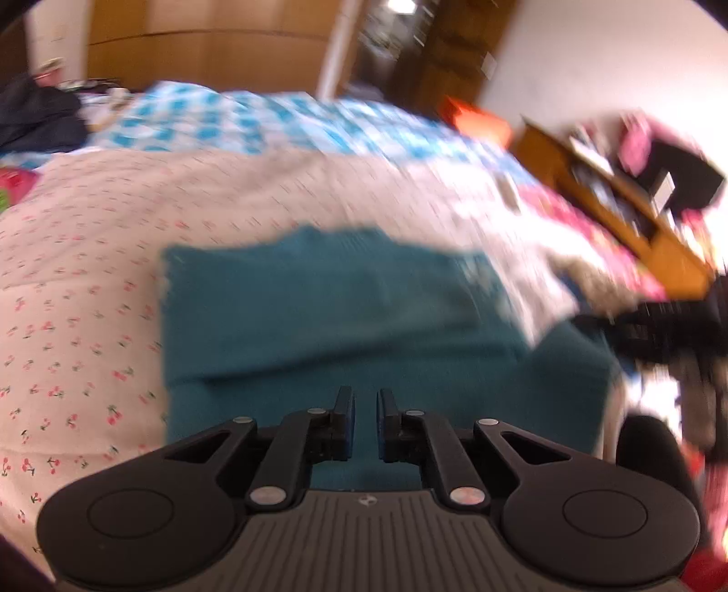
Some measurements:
Operator: The point at (447, 313) or the point at (643, 326): which one is farther away from the camera? Tell me briefly.
Robot: It's the point at (447, 313).
Operator: Figure out the depth difference between the point at (511, 232) and the closer point at (314, 211)
Tell me briefly.
Robot: The point at (511, 232) is farther by 0.145 m.
Operator: Depth to the point at (336, 334), please. Tell me briefly.
Robot: It's 0.309 m away.
Operator: How far does the point at (175, 377) lie from the point of view of this shot? Tell me briefly.
Robot: 0.231 m, roughly.
Operator: Camera-to-point at (370, 416) range? Tell me briefly.
Robot: I'd say 0.273 m.
Operator: How far is the point at (314, 211) away from the point at (336, 334)? Tell me briefly.
Robot: ~0.244 m
